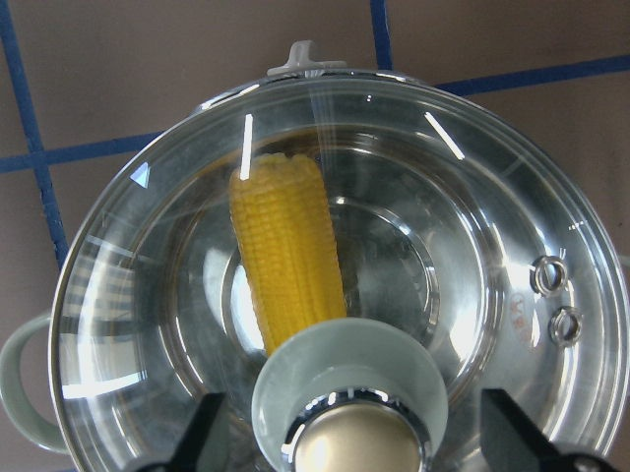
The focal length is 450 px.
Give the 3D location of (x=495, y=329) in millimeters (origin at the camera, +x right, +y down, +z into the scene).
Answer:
(98, 55, 256)

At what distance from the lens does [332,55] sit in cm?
30.8

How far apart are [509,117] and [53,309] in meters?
0.294

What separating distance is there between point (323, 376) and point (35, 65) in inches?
11.71

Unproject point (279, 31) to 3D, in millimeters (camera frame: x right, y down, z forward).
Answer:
(-28, -135, 306)

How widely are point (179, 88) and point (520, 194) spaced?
23.0cm

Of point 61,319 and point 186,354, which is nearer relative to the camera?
point 61,319

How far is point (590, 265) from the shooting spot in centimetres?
19.8

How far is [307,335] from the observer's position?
0.171 meters

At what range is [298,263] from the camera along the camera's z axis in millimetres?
235

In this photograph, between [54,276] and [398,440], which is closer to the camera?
[398,440]

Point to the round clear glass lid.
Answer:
[463,226]

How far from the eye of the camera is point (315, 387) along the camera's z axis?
154 millimetres

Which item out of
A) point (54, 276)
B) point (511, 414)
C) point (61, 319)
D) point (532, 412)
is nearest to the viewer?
point (511, 414)

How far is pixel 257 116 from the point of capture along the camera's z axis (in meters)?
0.196

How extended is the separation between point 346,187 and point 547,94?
16.0 centimetres

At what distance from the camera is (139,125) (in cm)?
31.6

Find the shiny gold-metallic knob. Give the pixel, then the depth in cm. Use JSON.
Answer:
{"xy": [354, 448], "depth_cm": 14.6}

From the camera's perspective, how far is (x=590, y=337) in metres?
0.202
